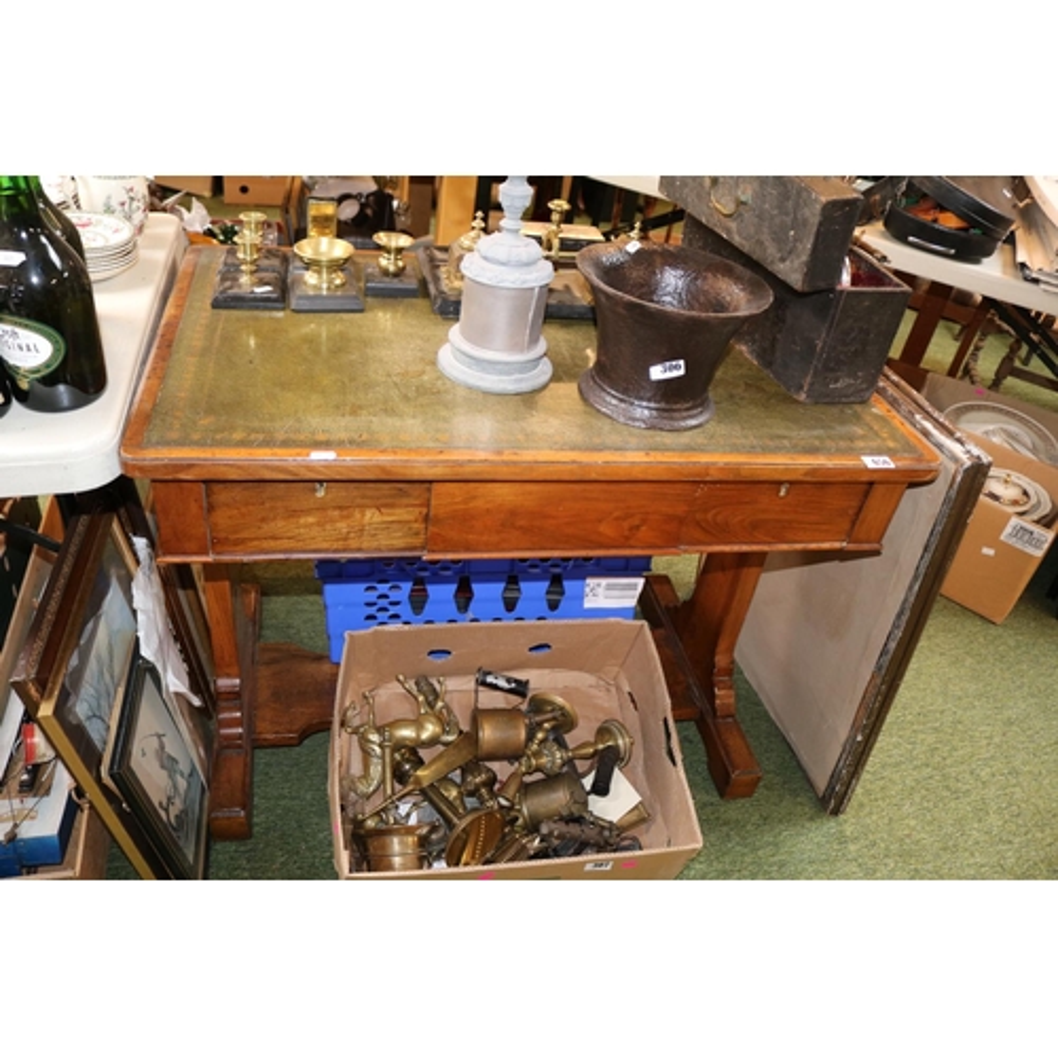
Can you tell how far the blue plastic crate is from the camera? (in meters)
2.24
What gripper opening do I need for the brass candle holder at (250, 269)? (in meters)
0.09
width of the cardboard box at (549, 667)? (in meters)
0.41
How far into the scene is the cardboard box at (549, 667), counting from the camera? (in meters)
2.27
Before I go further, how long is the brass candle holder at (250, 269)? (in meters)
0.14
